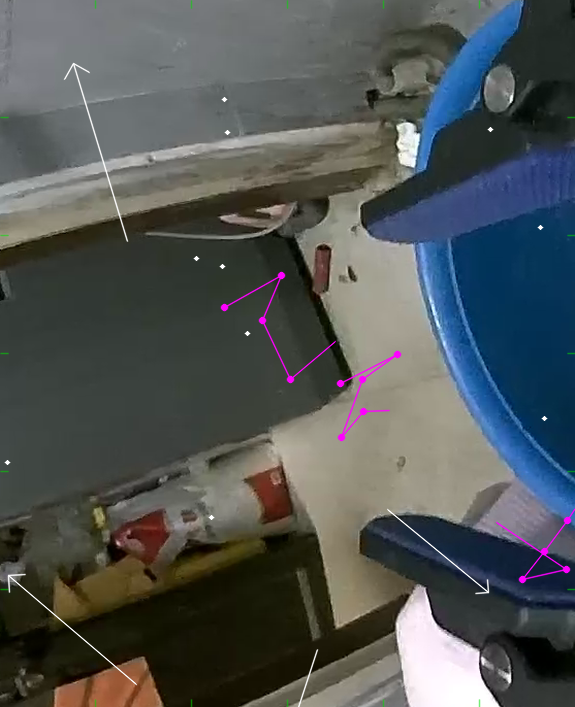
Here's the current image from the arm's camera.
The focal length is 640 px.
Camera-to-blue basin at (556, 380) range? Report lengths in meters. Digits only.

0.365

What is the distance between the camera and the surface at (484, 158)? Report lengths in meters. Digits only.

0.088

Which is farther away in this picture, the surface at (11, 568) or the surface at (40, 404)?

surface at (11, 568)

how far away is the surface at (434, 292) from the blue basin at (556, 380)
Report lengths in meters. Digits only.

0.095

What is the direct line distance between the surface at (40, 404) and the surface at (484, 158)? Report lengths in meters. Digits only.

1.021

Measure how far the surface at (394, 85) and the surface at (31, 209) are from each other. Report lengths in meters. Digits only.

0.548

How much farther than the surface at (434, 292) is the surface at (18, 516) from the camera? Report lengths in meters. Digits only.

0.594

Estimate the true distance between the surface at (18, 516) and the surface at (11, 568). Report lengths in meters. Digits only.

0.665

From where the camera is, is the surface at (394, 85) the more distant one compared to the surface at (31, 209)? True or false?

True

